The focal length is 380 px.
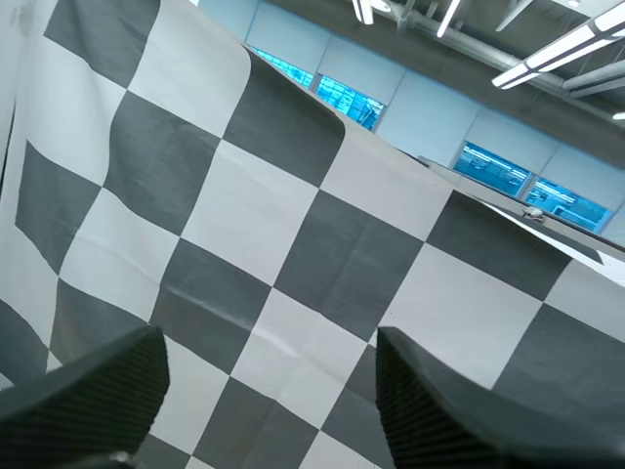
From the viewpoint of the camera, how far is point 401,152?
478mm

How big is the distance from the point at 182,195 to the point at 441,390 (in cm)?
53.3

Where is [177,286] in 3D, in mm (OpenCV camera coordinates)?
(-208, 73, 570)

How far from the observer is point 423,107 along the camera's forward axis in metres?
5.097

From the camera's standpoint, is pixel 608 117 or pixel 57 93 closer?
pixel 57 93

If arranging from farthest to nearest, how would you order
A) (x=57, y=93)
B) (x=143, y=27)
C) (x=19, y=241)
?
(x=19, y=241), (x=57, y=93), (x=143, y=27)

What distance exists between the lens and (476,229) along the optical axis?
0.462m

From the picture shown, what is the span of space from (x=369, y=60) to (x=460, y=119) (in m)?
1.453

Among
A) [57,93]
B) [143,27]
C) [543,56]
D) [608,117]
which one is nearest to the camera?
[143,27]

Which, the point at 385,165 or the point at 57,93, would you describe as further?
the point at 57,93

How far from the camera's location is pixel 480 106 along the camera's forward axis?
5.014 meters

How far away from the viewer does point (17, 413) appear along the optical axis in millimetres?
62

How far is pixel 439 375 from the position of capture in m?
0.081

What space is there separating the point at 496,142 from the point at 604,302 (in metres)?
5.318

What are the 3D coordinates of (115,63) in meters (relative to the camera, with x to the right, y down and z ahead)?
(-0.286, -0.252, 0.538)

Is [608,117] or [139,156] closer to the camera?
[139,156]

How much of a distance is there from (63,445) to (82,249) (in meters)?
0.607

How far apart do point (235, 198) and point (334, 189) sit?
0.143 meters

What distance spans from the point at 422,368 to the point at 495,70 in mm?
5643

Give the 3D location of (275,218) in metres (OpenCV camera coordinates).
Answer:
(-0.054, -0.028, 0.528)

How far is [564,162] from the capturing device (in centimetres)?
493.2

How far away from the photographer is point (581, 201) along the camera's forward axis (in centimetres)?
495.0

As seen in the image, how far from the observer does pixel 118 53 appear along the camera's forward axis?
0.535 metres
